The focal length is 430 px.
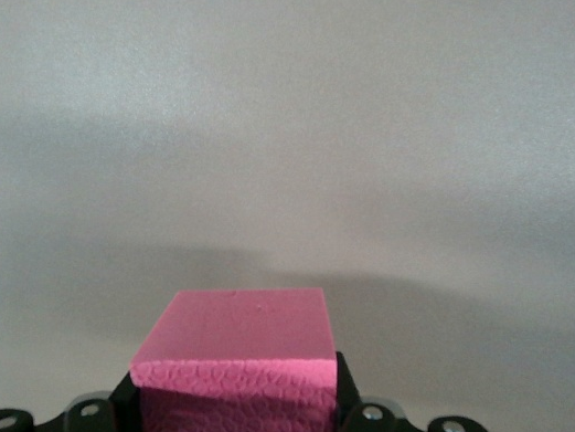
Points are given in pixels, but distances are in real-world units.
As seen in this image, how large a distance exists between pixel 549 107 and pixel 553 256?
80mm

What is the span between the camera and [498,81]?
22.7 centimetres

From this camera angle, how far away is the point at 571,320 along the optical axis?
24.2 centimetres

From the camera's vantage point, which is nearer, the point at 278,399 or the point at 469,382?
the point at 278,399

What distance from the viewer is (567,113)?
0.742 ft

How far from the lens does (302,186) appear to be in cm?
24.7

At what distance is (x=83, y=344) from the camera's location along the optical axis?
279 millimetres

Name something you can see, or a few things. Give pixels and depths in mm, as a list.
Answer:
- hot pink block [240, 333]: 136 mm

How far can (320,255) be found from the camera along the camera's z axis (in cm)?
25.2

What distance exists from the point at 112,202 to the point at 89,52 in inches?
3.53

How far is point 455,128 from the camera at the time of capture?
0.23m

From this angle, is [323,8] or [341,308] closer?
[323,8]

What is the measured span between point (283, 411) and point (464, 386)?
0.579 feet

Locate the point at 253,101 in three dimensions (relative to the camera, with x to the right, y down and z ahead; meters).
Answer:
(-0.020, -0.065, 0.242)

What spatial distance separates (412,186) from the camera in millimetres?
240

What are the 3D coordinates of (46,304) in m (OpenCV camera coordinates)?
(-0.161, 0.059, 0.278)

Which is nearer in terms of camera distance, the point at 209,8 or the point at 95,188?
the point at 209,8

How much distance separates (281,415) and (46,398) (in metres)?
0.25
